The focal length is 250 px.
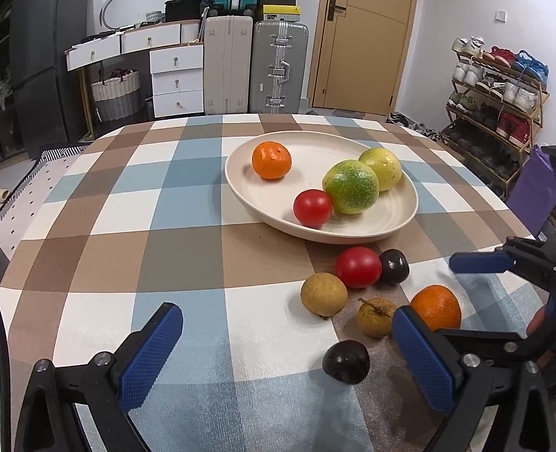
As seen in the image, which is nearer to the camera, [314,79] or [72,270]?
[72,270]

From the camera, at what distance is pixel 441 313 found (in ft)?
0.47

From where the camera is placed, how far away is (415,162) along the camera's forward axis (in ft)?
1.37

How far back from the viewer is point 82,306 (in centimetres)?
16.1

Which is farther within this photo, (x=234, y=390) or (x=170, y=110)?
(x=170, y=110)

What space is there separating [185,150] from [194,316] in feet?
0.96

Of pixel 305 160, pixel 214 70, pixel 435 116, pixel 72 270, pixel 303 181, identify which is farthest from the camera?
pixel 435 116

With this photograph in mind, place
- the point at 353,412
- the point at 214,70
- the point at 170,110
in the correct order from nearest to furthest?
the point at 353,412
the point at 214,70
the point at 170,110

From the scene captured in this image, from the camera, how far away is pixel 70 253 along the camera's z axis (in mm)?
200

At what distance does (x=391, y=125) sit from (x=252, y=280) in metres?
0.59

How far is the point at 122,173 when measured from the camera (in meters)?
0.32

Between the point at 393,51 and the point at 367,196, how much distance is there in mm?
2786

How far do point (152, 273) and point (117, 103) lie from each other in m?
2.00

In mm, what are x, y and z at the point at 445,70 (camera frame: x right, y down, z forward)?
(1562, -1492, 1649)

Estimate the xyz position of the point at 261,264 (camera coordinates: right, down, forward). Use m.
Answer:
(-0.014, 0.033, 0.218)

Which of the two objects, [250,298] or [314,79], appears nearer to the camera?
[250,298]

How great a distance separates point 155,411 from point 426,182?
0.45 m

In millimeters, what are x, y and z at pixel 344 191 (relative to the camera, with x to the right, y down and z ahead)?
(65, -35, 240)

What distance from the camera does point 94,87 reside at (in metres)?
1.40

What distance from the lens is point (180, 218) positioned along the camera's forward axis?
0.25 m

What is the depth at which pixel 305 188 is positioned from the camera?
30.4 centimetres

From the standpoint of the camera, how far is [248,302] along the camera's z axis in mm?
188

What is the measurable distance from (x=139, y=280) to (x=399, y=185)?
0.31m
